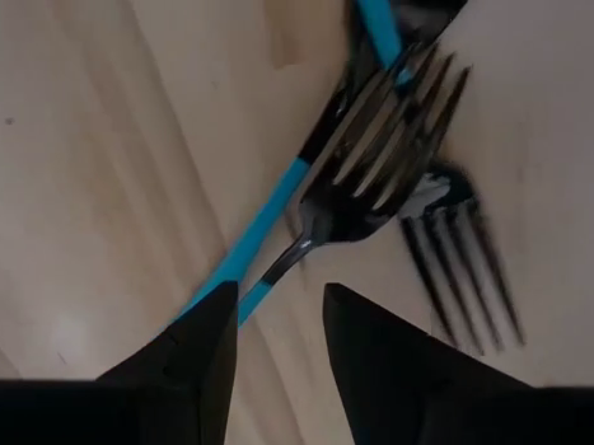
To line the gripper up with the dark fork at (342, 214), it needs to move 0.013 m right.
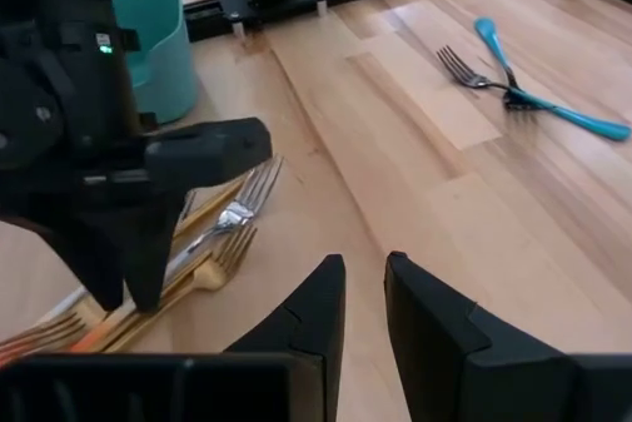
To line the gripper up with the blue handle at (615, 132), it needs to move 0.209 m right.
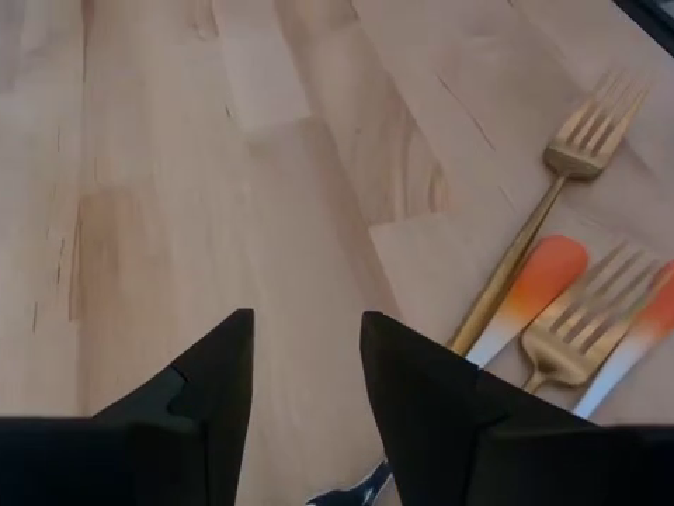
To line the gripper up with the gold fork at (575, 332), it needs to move 0.110 m right.
